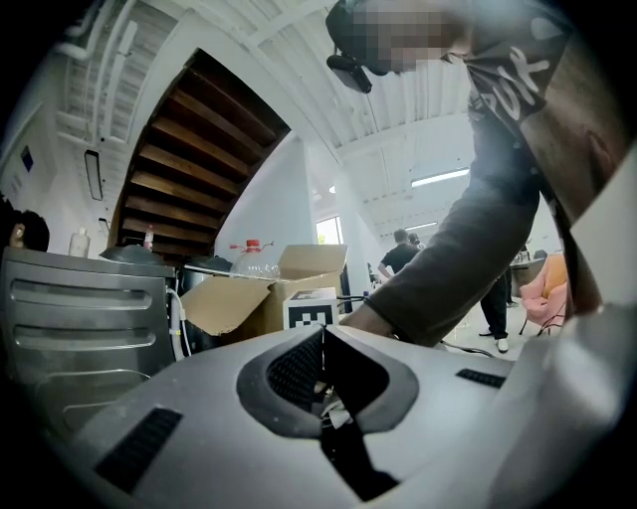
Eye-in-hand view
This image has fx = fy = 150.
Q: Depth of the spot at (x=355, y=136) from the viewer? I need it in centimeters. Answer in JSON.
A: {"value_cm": 180.3}
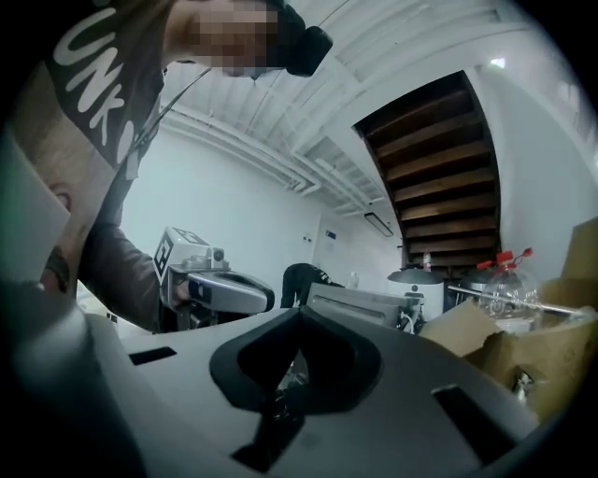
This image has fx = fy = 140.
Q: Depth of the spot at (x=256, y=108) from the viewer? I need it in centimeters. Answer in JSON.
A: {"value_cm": 135.6}
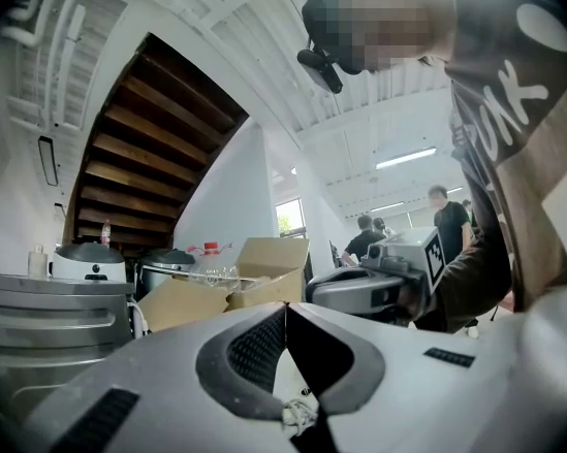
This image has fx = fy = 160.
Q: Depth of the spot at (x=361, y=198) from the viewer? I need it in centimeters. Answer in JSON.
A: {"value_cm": 485.7}
